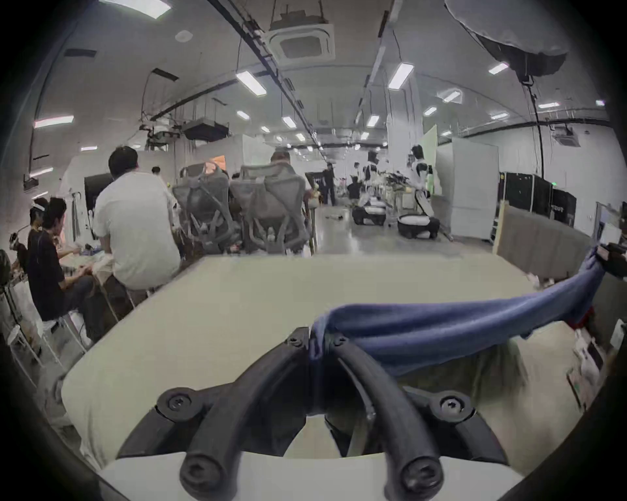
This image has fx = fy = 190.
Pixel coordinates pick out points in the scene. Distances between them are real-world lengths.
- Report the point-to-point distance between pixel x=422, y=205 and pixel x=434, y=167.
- 103 cm.
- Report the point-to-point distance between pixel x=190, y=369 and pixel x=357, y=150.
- 796 cm.
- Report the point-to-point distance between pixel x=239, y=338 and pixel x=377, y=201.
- 416 cm.
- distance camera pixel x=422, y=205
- 266 cm.
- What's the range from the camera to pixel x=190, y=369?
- 34 cm.
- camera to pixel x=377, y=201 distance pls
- 401 cm.
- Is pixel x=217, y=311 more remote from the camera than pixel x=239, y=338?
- Yes.
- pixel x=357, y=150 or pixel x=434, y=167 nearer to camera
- Pixel x=434, y=167.
